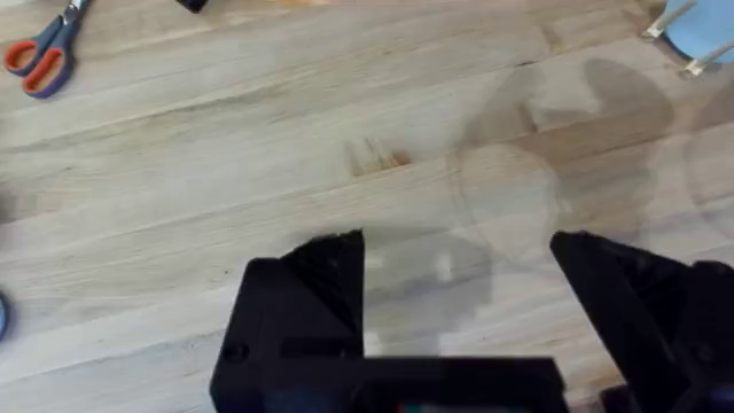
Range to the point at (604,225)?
Around 51.2 centimetres.
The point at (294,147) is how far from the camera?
The point at (294,147) sits about 52.0 centimetres away.
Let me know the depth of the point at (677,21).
I'd say 50.7 centimetres.
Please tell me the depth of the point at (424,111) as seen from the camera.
It's roughly 52.5 centimetres from the lens.
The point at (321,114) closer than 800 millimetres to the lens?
yes
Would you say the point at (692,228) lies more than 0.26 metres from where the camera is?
yes
